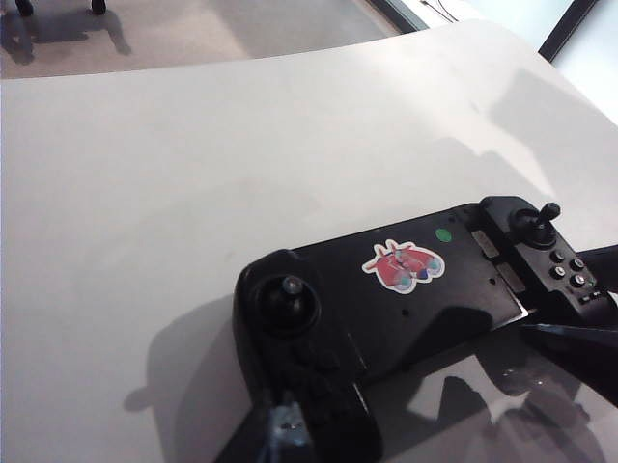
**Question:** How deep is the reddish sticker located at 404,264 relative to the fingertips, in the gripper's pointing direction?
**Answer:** Approx. 14.7 centimetres.

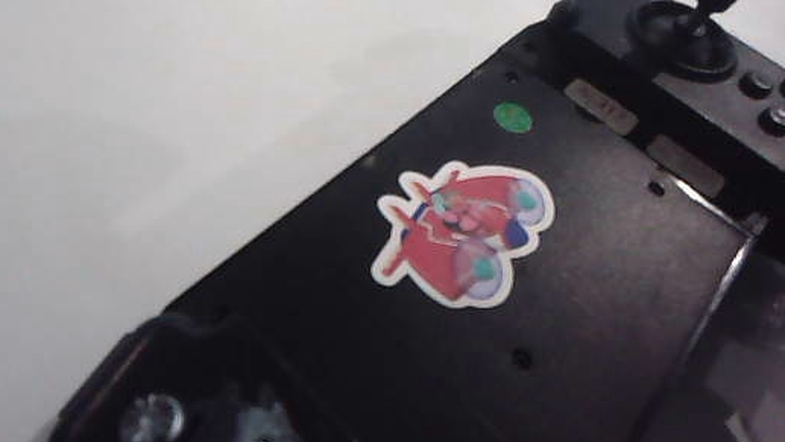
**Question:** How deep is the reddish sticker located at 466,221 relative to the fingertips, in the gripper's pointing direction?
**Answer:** Approx. 6.4 centimetres.

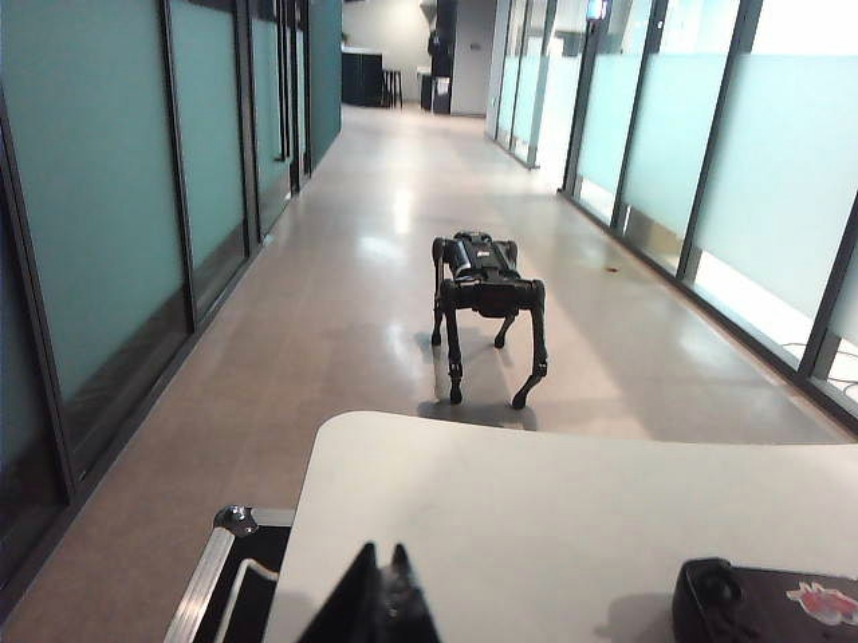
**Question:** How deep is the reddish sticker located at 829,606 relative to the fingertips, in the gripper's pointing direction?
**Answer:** Approx. 20.0 centimetres.

